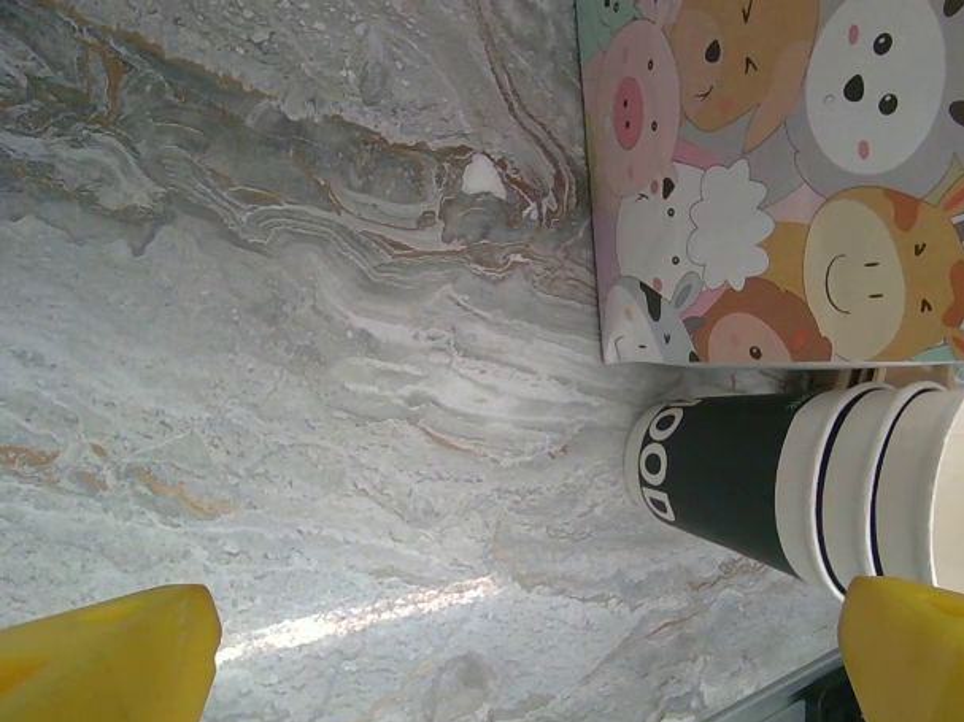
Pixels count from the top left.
1. Was the camera aimed too far right to have the cup centred?
No
2. If you ran np.flipud on the photo, which side would the cup appear on, right or left?
Right
